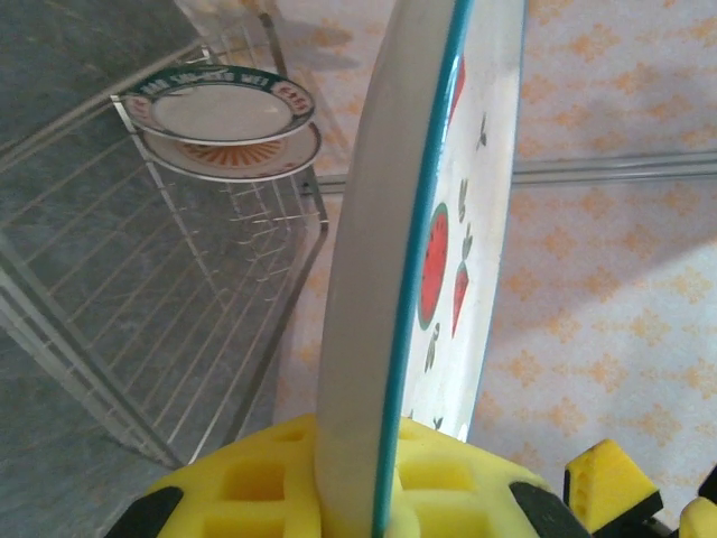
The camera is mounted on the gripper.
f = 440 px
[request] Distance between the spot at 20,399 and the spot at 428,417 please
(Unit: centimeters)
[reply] 34 centimeters
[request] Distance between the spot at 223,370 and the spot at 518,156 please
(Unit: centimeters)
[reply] 59 centimeters
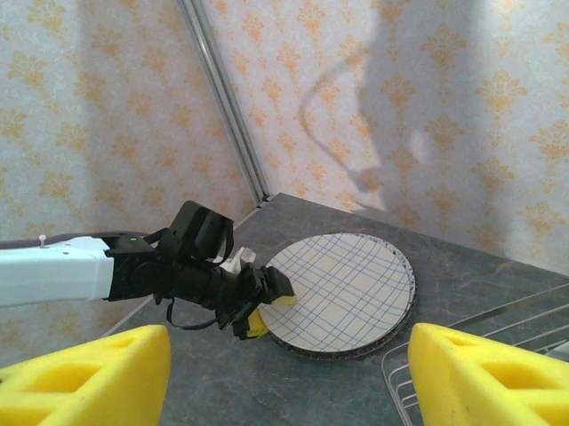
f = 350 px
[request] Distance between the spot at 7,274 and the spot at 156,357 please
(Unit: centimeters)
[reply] 32 centimeters
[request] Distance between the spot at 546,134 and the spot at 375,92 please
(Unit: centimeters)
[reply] 25 centimeters
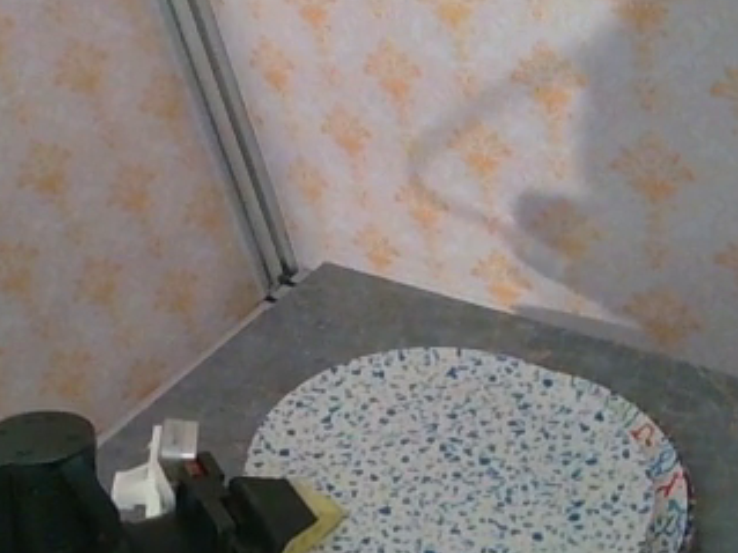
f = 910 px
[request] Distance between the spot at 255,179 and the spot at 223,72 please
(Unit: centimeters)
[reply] 12 centimeters
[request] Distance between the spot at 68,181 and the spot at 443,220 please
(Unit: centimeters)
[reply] 34 centimeters
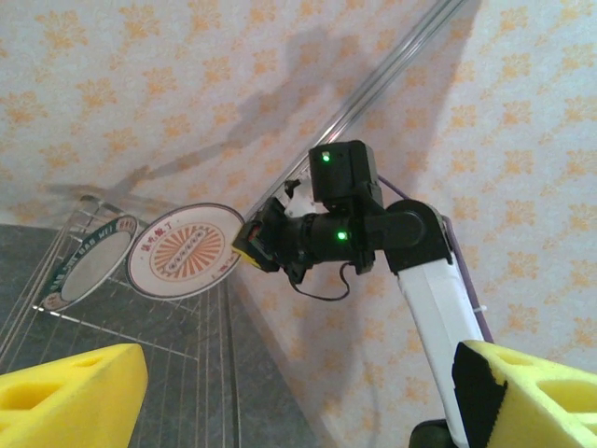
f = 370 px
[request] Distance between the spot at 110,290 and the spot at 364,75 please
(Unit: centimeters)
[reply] 68 centimeters
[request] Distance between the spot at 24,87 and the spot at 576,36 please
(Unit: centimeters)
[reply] 88 centimeters
